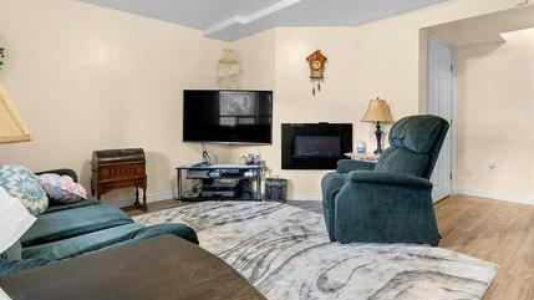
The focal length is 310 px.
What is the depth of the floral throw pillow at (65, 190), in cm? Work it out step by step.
Endpoints: (37, 176), (86, 198)
Actual size ≈ 39.5 cm
Size in the image = √((86 - 37)² + (198 - 176)²) = 54 px
Depth = focal length × actual size / size in the image = 310 × 39.5 / 54 = 226.8 cm
